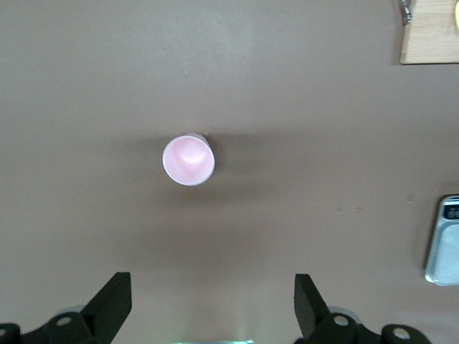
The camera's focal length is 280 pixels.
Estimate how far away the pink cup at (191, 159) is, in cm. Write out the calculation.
Real size: about 8.3 cm
Edges: (165, 168), (212, 152)
Size in pixels = sqrt((212 - 165)^2 + (168 - 152)^2) = 50 px
Distance from the camera = focal length * real size / size in pixels = 280 * 8.3 / 50 = 46.5 cm
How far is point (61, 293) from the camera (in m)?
0.573
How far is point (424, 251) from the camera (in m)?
0.596
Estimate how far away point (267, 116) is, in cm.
48.5
